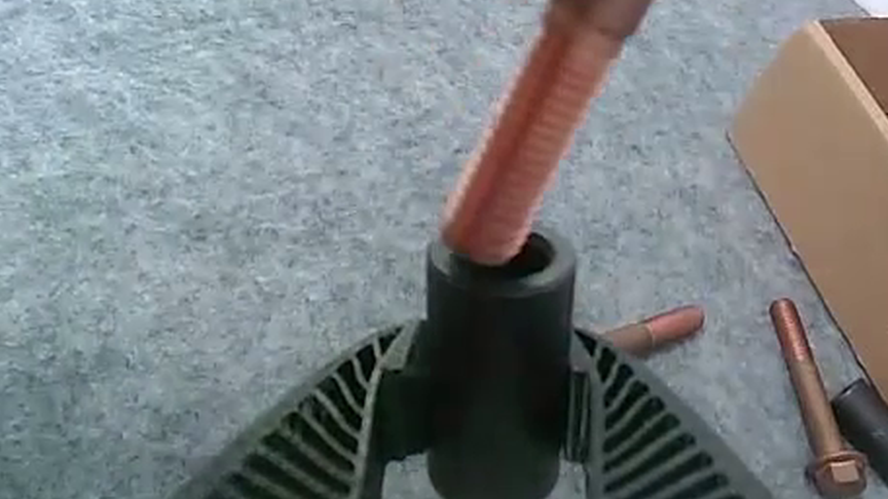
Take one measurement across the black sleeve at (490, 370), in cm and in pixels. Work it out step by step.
Actual size ≈ 2.2 cm
Endpoints: (406, 363), (569, 377)
Size in pixels = sqrt((569 - 406)^2 + (377 - 363)^2) = 164 px
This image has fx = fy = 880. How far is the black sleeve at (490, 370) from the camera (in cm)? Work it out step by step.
Distance from the camera = focal length * actual size / size in pixels = 880 * 2.2 / 164 = 11.8 cm
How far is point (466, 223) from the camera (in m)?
0.11
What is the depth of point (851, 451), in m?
0.29
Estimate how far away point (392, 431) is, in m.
0.12
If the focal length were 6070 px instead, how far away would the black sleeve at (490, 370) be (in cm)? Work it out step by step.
Distance from the camera = focal length * actual size / size in pixels = 6070 * 2.2 / 164 = 81.4 cm
